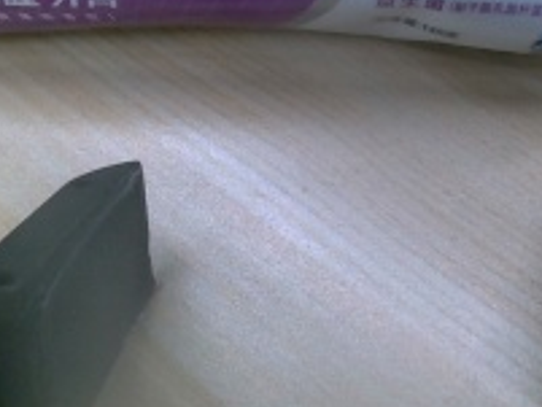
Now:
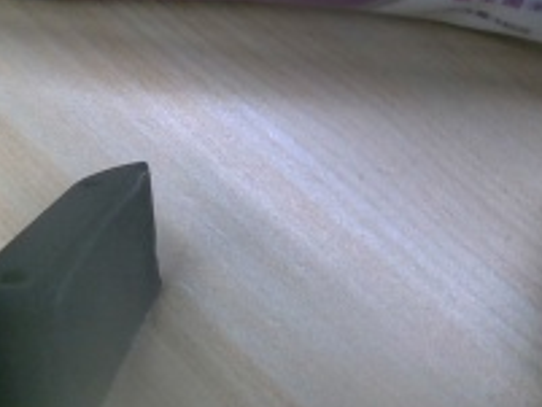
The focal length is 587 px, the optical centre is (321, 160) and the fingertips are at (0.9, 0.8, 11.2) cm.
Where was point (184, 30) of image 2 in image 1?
[125, 61]
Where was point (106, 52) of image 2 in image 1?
[47, 85]
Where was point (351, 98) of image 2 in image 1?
[292, 114]
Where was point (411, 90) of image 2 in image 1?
[350, 102]
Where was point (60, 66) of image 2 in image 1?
[1, 101]
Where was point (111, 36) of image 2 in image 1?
[53, 70]
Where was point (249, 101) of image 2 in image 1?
[191, 123]
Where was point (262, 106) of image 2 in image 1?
[204, 127]
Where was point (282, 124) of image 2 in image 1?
[224, 143]
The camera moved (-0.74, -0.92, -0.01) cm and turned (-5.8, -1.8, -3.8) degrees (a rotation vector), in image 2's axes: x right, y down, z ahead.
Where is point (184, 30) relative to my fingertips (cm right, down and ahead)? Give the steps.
In image 1: (125, 61)
Lens distortion: small
With the camera's turn undone = (125, 61) rotated by (5.8, 1.8, 3.8) degrees = (150, -13)
Parallax in y = -13 − 30 = -43 px
Pixels from centre = -13 − 160 = -173 px
Depth = (focal length × move down − pixels from centre × move ahead) ÷ parallax = (587 × (-0.92) − (-173) × (-0.01)) ÷ (-43) = (-540.04 − 1.73) ÷ (-43) = -541.77 ÷ (-43) = 12.6 cm
Right of the camera = (x − centre x) × depth ÷ focal length = (184 − 321) × 12.6 ÷ 587 = -2.9 cm
Down from the camera = (y − centre y) × depth ÷ focal length = (30 − 160) × 12.6 ÷ 587 = -2.8 cm
From the fingertips = (right, down, depth) − fingertips = (-2.9, -2.8, 12.6) − (0.9, 0.8, 11.2) = (-3.8, -3.6, 1.4) cm
Between the fingers? no
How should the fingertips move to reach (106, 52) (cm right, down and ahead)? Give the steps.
In image 1: (47, 85)
Lens distortion: small
With the camera's turn undone = (47, 85) rotated by (5.8, 1.8, 3.8) degrees = (72, 7)
Parallax in y = 7 − 52 = -45 px
Pixels from centre = 7 − 160 = -153 px
Depth = (focal length × move down − pixels from centre × move ahead) ÷ parallax = (587 × (-0.92) − (-153) × (-0.01)) ÷ (-45) = (-540.04 − 1.53) ÷ (-45) = -541.57 ÷ (-45) = 12.0 cm
Right of the camera = (x − centre x) × depth ÷ focal length = (106 − 321) × 12.0 ÷ 587 = -4.4 cm
Down from the camera = (y − centre y) × depth ÷ focal length = (52 − 160) × 12.0 ÷ 587 = -2.2 cm
From the fingertips = (right, down, depth) − fingertips = (-4.4, -2.2, 12.0) − (0.9, 0.8, 11.2) = (-5.3, -3.0, 0.8) cm
Between the fingers? no
